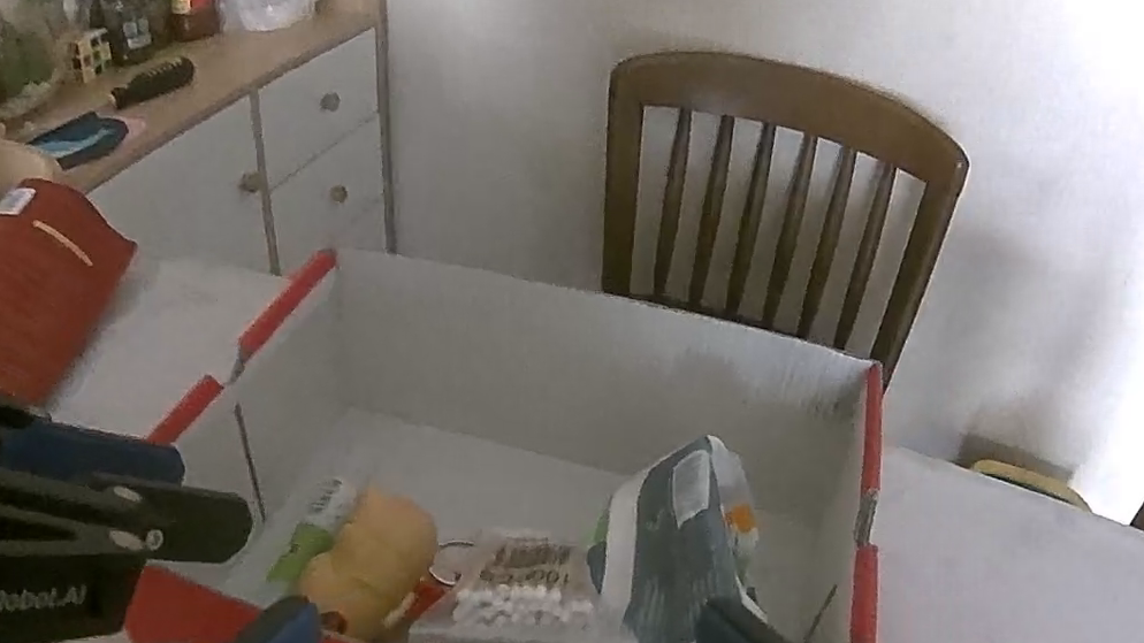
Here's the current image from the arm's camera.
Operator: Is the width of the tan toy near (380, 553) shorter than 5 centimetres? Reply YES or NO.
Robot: YES
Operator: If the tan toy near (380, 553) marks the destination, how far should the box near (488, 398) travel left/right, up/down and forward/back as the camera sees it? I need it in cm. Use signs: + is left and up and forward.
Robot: +4.3, -6.7, -9.6
